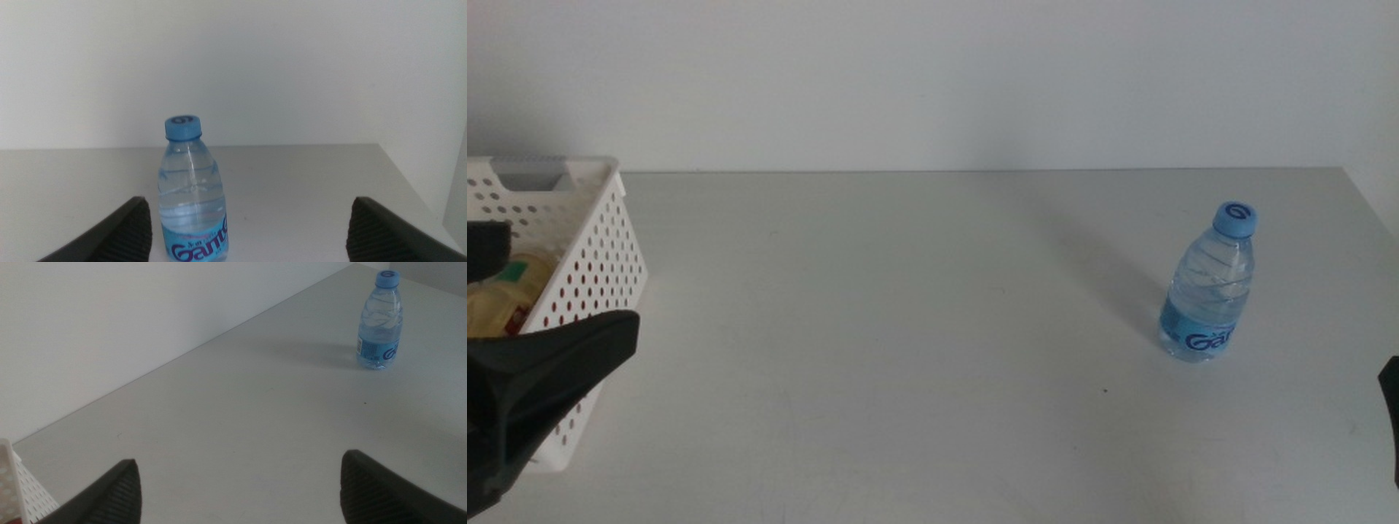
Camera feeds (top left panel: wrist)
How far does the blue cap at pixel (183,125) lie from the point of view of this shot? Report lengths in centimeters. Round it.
roughly 30 centimeters
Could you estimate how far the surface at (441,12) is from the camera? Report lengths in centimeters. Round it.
roughly 51 centimeters
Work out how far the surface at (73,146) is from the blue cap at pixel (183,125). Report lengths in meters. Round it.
roughly 0.44 meters
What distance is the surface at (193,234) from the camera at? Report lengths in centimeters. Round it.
roughly 30 centimeters
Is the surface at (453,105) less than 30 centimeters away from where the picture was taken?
no
